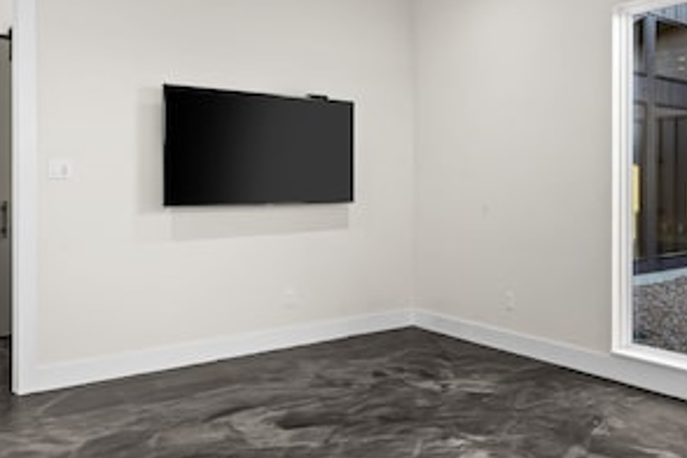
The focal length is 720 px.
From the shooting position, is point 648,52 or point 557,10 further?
point 648,52

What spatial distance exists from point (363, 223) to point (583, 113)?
2.16 meters

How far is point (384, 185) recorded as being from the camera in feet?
20.0

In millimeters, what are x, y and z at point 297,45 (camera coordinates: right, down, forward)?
(-317, -1414, 5635)

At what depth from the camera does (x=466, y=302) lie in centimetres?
567

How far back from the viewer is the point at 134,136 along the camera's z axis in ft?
16.8

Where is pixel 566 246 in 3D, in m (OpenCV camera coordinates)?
(1.51, 0.12, 4.70)

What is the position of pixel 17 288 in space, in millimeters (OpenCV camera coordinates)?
(-1843, 327, 4786)

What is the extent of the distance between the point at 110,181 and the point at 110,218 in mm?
240

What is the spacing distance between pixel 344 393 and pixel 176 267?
1.59 meters

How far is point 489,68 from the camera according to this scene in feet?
17.4

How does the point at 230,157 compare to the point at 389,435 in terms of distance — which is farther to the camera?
the point at 230,157

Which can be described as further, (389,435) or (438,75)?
(438,75)

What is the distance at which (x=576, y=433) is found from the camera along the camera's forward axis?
3508 millimetres

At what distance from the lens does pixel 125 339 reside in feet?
16.9

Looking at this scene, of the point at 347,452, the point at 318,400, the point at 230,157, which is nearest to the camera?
the point at 347,452

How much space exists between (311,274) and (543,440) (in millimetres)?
2714

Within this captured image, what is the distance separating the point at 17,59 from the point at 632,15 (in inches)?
147

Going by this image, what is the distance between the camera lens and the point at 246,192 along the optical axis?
5412 millimetres

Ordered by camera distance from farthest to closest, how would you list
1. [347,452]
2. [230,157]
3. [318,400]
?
[230,157], [318,400], [347,452]

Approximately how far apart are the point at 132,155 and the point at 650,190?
3.95 meters

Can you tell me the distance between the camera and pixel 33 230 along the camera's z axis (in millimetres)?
4819

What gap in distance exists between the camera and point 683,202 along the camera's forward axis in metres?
6.03
